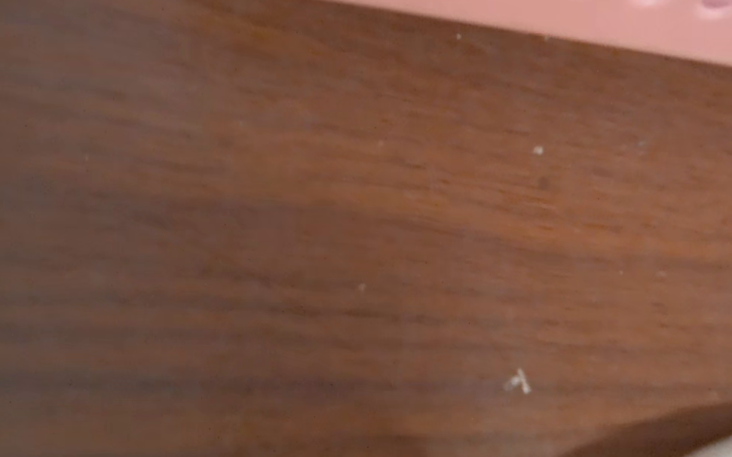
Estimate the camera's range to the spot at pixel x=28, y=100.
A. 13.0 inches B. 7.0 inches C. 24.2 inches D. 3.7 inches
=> D
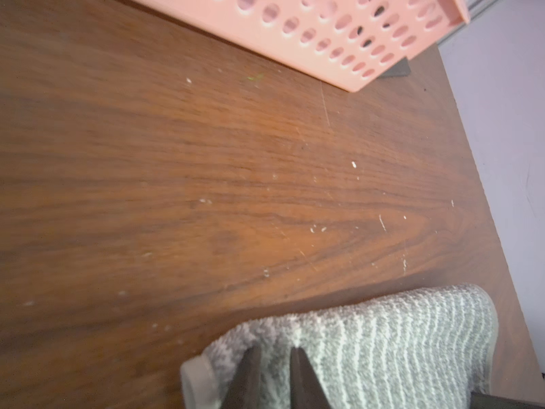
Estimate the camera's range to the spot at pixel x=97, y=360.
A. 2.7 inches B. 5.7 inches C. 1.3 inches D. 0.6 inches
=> A
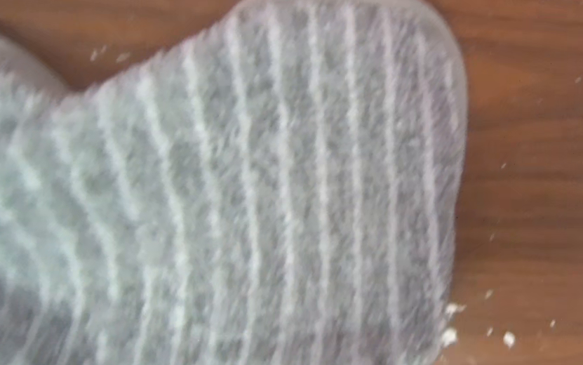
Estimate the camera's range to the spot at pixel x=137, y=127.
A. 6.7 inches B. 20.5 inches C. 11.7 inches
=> A
